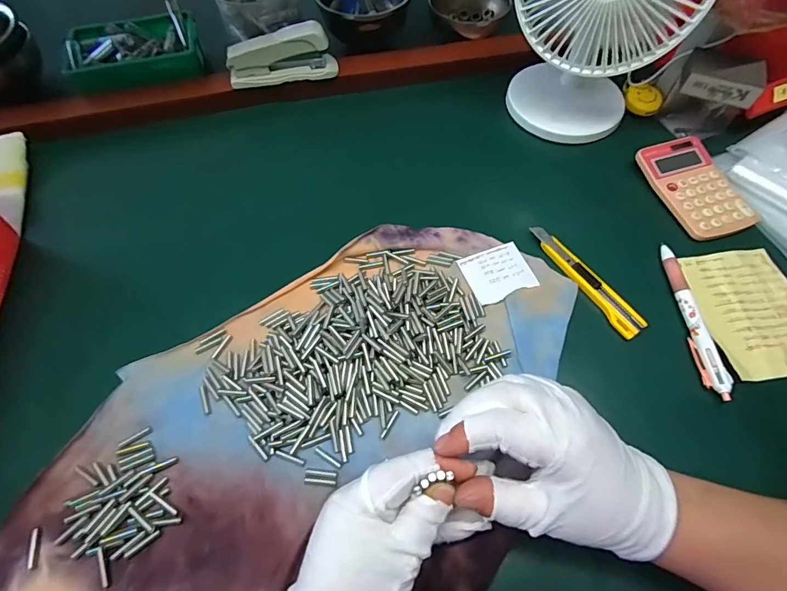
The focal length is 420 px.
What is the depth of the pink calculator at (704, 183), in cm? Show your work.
Edge pixels: (661, 142), (730, 234)
Physical span parallel to the image plane ≈ 11.8 cm
Span in pixels = √((730 − 661)² + (234 − 142)²) = 115 px
Depth = focal length × physical span ÷ span in pixels = 420 × 11.8 ÷ 115 = 43.1 cm
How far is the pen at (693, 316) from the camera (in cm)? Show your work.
Edge pixels: (660, 249), (730, 401)
Physical span parallel to the image plane ≈ 14.4 cm
Span in pixels = √((730 − 660)² + (401 − 249)²) = 167 px
Depth = focal length × physical span ÷ span in pixels = 420 × 14.4 ÷ 167 = 36.2 cm
